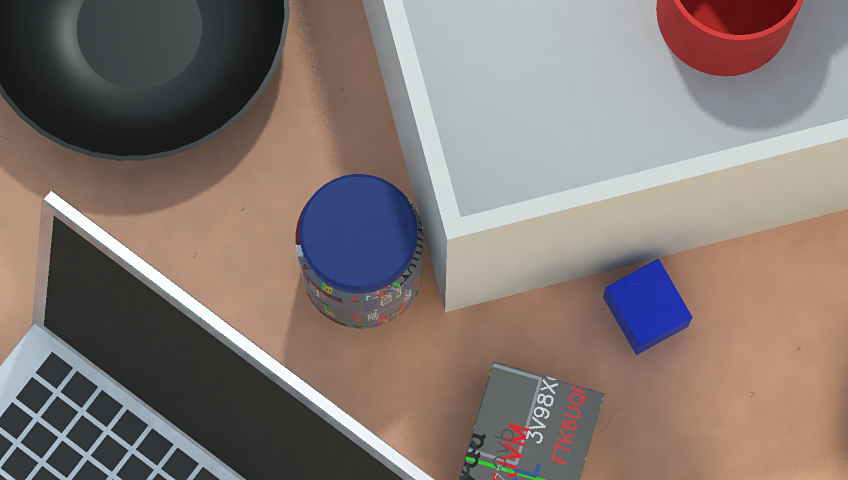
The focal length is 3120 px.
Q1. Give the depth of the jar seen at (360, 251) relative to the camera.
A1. Around 1.76 m.

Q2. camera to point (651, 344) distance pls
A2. It's 1.86 m away.

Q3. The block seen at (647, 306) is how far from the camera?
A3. About 1.84 m.

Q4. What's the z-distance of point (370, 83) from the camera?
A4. The camera is 1.90 m from point (370, 83).

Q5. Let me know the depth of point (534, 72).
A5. I'd say 1.90 m.

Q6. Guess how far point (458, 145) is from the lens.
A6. I'd estimate 1.89 m.

